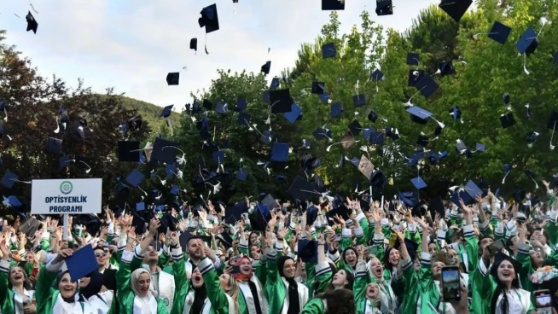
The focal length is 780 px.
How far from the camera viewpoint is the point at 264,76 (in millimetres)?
37890

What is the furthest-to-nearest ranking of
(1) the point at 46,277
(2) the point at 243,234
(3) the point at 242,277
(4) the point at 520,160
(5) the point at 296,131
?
1. (5) the point at 296,131
2. (4) the point at 520,160
3. (2) the point at 243,234
4. (3) the point at 242,277
5. (1) the point at 46,277

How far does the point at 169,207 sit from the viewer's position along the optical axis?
77.3ft

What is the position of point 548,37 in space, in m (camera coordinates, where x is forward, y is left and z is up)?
(25.15, -8.62, 3.81)

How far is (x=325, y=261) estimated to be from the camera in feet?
22.2

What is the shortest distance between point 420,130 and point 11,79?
50.5ft

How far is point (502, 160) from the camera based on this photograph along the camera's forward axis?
83.8ft

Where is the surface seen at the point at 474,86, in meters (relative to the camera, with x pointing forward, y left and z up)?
(27.45, -6.85, 2.46)

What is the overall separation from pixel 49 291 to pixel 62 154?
22861 mm

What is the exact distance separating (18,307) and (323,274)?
259cm

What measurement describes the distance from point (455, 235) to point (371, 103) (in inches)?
787

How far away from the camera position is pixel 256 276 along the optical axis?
23.5 feet

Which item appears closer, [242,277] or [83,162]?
[242,277]

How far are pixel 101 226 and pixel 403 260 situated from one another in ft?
28.1

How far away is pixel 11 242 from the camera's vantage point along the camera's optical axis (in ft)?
37.8

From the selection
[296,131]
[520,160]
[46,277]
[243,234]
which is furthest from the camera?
[296,131]

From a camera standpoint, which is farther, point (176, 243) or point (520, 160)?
point (520, 160)

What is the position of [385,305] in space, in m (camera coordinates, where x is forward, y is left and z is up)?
(6.60, -0.89, -1.25)

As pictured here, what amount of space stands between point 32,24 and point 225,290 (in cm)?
1002

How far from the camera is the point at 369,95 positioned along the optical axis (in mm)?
29659

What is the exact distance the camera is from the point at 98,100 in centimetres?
3091

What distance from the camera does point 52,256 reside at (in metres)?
6.48

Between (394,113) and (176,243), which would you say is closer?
(176,243)
